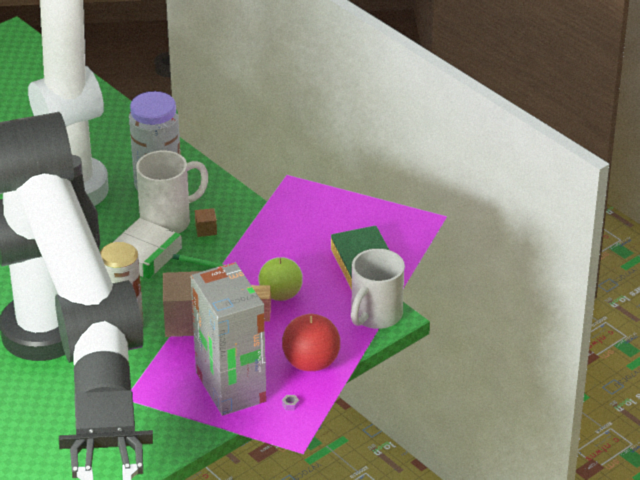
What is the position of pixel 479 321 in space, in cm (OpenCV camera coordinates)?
(25.9, 13.2, 333.6)

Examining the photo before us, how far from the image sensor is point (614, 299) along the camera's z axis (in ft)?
13.169

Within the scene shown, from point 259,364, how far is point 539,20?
4.303 ft

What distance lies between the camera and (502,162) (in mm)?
3105

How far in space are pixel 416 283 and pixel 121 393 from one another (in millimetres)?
1031

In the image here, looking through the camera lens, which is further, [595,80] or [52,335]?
[595,80]

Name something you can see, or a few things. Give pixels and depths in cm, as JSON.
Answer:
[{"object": "box", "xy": [151, 245], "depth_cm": 293.6}]

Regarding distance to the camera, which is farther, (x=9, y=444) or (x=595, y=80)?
(x=595, y=80)

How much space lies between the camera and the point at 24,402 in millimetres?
2725

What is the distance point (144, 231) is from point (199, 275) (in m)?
0.326

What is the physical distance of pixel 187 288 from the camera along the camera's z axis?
2.799 meters

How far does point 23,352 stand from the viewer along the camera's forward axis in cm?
277.6

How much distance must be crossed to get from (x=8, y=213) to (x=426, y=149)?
843 millimetres

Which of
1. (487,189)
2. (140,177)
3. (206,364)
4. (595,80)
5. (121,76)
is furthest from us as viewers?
(121,76)

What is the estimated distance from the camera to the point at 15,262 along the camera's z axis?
8.836ft

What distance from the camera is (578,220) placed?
3.020m

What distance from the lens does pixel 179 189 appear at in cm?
295.3

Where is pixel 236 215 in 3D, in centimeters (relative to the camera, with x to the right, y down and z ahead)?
(-12.3, -3.6, 303.2)
